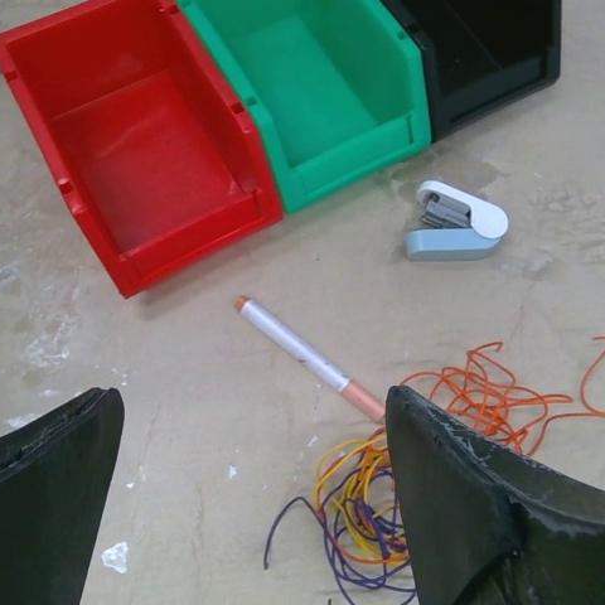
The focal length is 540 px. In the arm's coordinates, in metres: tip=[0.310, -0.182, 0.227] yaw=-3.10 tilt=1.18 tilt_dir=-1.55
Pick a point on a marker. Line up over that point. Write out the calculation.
Marker: at (255, 314)
Where the gripper would land: (251, 460)
Error right in the image: about 0.000 m
Error up in the image: about 0.094 m
Image right, in the arm's axes = (cos(yaw), sin(yaw)) = (cos(-3.10), sin(-3.10)) = (-0.999, -0.042)
Image up, in the arm's axes = (-sin(yaw), cos(yaw)) = (0.042, -0.999)
Move = error right * image right + error up * image up = 0.000 * (-0.999, -0.042) + 0.094 * (0.042, -0.999) = (0.004, -0.094) m
New position = tip + move = (0.310, -0.182) + (0.004, -0.094) = (0.314, -0.276) m
Length of the move = sqrt(0.004^2 + (-0.094)^2) = 0.094 m
Lined up before the move (within 0.02 m)? 0.094 >= 0.02, so no
